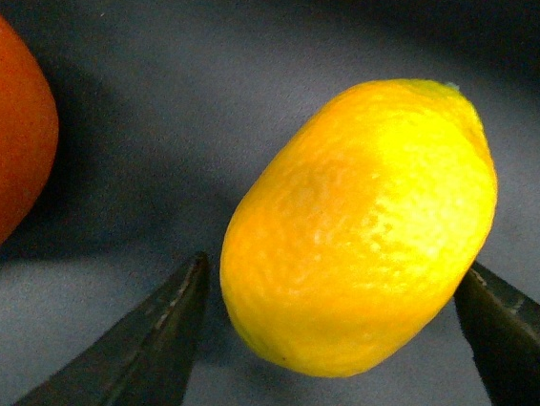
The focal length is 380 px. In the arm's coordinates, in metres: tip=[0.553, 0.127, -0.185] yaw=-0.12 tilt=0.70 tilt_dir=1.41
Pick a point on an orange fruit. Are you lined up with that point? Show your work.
Orange fruit: pixel (14, 130)
Where the gripper would land, going straight down: (325, 266)
Offset right in the picture ≈ -0.075 m
Offset up in the picture ≈ 0.031 m
Picture right, in the arm's axes = (cos(yaw), sin(yaw)) = (cos(-0.12), sin(-0.12)) = (0.993, -0.120)
Picture up, in the arm's axes = (-sin(yaw), cos(yaw)) = (0.120, 0.993)
Move = offset right * picture right + offset up * picture up = -0.075 * (0.993, -0.120) + 0.031 * (0.120, 0.993) = (-0.071, 0.040) m
Goal = tip + move = (0.553, 0.127) + (-0.071, 0.040) = (0.482, 0.167) m
Length of the move = sqrt((-0.071)^2 + 0.040^2) = 0.081 m
Lined up (within 0.02 m)? 0.081 >= 0.02, so no
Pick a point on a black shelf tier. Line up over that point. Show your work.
Black shelf tier: pixel (278, 33)
Where the gripper would land, going straight down: (325, 266)
Offset right in the picture ≈ -0.014 m
Offset up in the picture ≈ 0.077 m
Picture right, in the arm's axes = (cos(yaw), sin(yaw)) = (cos(-0.12), sin(-0.12)) = (0.993, -0.120)
Picture up, in the arm's axes = (-sin(yaw), cos(yaw)) = (0.120, 0.993)
Move = offset right * picture right + offset up * picture up = -0.014 * (0.993, -0.120) + 0.077 * (0.120, 0.993) = (-0.005, 0.078) m
Goal = tip + move = (0.553, 0.127) + (-0.005, 0.078) = (0.548, 0.205) m
Length of the move = sqrt((-0.005)^2 + 0.078^2) = 0.078 m
Lined up to begin with (within 0.02 m)? 0.078 >= 0.02, so no
